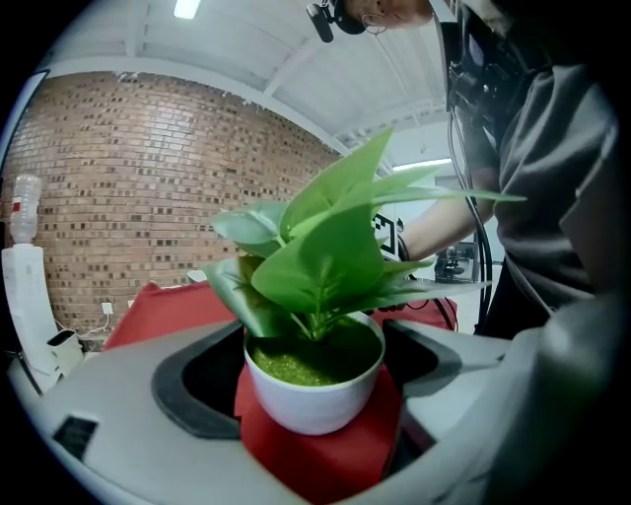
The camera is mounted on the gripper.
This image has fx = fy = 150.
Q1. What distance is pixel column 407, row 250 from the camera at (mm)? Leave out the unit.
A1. 239

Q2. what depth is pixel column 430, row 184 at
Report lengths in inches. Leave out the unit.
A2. 137.2

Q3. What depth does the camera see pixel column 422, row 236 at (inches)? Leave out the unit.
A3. 9.0

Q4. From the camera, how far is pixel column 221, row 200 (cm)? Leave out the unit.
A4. 130.1

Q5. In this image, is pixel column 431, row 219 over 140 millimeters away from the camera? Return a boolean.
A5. true

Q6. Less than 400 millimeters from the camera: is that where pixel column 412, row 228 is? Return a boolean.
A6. true

